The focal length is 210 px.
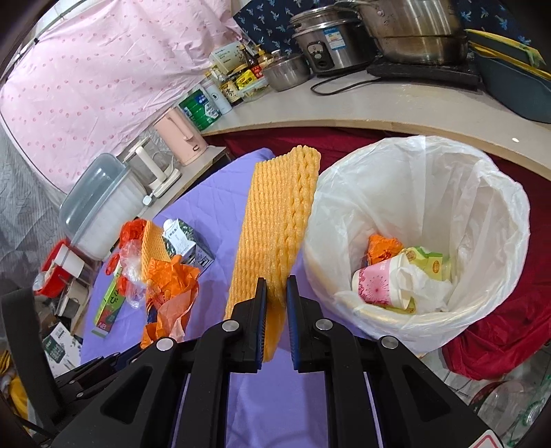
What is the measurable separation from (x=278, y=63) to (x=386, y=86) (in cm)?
44.2

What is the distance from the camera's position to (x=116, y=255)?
33.7cm

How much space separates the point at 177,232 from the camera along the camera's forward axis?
13.04 inches

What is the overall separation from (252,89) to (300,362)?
91.7 centimetres

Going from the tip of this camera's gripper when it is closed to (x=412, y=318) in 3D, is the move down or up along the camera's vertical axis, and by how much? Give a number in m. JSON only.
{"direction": "down", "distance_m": 0.025}

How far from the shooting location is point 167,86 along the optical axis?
751mm

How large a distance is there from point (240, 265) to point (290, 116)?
413 millimetres

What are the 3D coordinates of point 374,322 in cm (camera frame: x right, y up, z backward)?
(7.2, -6.7, -13.7)

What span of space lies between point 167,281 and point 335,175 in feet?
0.79

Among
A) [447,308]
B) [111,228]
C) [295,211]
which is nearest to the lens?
[295,211]

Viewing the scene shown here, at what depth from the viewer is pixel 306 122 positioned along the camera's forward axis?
39.2 centimetres

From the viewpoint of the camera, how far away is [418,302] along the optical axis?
0.25 meters

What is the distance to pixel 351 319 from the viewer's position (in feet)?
0.51

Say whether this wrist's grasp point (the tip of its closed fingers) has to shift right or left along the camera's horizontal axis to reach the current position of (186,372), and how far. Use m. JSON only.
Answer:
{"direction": "left", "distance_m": 0.035}

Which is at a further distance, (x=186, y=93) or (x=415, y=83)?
(x=186, y=93)

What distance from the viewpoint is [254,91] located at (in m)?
0.77

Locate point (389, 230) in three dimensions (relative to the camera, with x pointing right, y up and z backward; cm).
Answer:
(20.1, 0.3, -34.6)

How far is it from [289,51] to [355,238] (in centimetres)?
110.0

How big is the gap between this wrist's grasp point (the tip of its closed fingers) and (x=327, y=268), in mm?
72

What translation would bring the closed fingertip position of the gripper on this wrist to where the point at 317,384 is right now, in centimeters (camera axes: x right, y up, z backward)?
(3.3, -9.4, -1.6)

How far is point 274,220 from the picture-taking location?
5.55 inches

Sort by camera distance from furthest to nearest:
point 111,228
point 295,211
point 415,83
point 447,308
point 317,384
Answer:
point 111,228, point 415,83, point 447,308, point 317,384, point 295,211

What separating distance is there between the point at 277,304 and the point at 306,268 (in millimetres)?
88

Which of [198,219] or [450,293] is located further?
[198,219]

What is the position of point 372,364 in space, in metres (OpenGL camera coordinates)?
(0.034, -0.047, -0.059)

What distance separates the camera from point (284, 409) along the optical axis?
0.14m

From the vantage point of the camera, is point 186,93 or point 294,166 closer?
point 294,166
